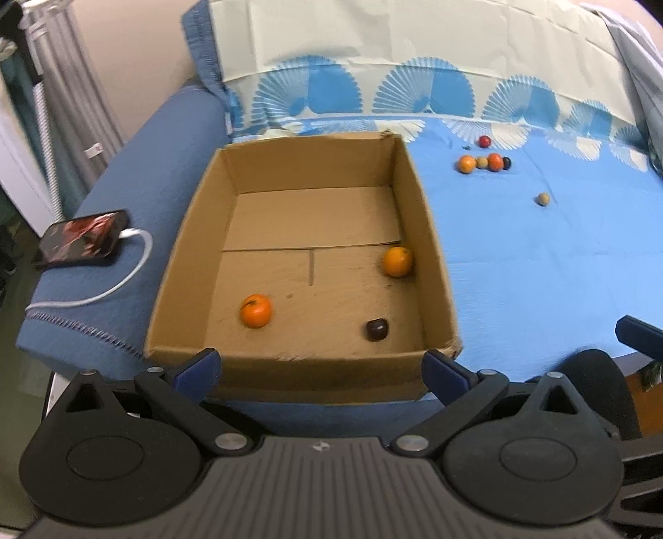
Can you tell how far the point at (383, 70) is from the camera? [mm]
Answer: 602mm
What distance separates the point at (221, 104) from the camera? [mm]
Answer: 617mm
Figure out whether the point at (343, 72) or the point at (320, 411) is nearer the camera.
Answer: the point at (320, 411)
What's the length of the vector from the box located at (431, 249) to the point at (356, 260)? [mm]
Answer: 130mm
